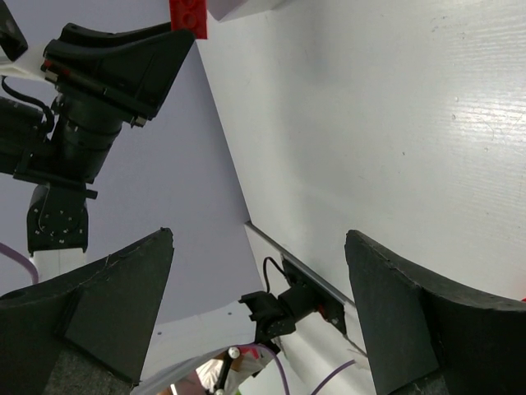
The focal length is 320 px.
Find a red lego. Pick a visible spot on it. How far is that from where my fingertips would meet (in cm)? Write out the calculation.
Where the fingertips would meet: pixel (257, 236), depth ≈ 14.9 cm
Red lego: pixel (186, 12), depth ≈ 28.1 cm
Ahead = object depth − fingertip depth = 28.1 − 14.9 = 13.2 cm
Right of the fingertips ≈ -6.7 cm
Down from the fingertips ≈ -17.9 cm
Total distance = √(ahead² + right² + down²) = √(13.2² + (-6.7)² + (-17.9)²) = 23.2 cm
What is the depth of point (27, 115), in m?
0.31
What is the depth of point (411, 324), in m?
0.08
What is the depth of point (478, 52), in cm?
21.5
